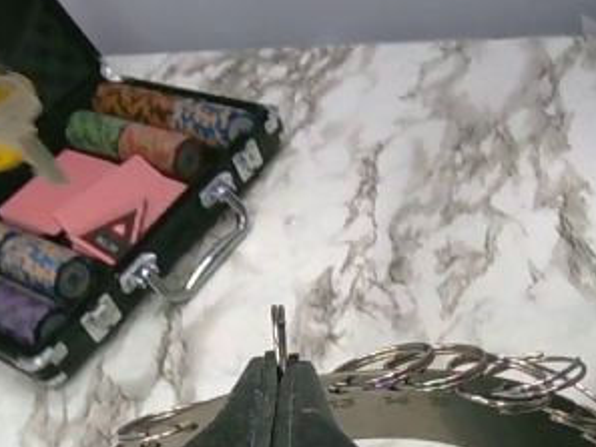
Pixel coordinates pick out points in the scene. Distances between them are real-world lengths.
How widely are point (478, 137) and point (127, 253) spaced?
0.970ft

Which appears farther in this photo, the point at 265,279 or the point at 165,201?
the point at 165,201

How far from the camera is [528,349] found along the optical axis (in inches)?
19.15

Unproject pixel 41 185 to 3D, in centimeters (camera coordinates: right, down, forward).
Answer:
(-22.8, -3.3, 70.6)

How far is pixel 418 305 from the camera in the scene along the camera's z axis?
1.752 ft

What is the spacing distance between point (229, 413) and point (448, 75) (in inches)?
25.44

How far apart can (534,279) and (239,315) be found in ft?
0.684

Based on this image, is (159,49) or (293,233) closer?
(293,233)

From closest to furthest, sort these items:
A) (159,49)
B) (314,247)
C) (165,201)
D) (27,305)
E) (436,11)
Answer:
1. (27,305)
2. (314,247)
3. (165,201)
4. (436,11)
5. (159,49)

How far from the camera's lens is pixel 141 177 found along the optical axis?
2.176 ft

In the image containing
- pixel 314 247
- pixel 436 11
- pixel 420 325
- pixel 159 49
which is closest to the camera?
pixel 420 325

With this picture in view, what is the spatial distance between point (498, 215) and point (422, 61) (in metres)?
0.225

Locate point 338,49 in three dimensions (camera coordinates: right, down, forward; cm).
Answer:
(4.0, -17.3, 79.8)

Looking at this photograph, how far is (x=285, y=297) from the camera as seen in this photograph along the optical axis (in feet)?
1.871

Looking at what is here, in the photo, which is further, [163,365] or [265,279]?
[265,279]

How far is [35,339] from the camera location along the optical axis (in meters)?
0.548

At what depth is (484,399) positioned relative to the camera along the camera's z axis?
16.2 centimetres

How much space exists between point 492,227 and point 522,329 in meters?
0.097

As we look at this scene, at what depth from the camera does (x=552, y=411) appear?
0.550ft

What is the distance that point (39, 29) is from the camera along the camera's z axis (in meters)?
0.763

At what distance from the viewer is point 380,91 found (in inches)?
28.65

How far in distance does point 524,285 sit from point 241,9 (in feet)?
1.570

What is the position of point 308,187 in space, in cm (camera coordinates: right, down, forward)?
(0.9, -2.9, 65.4)
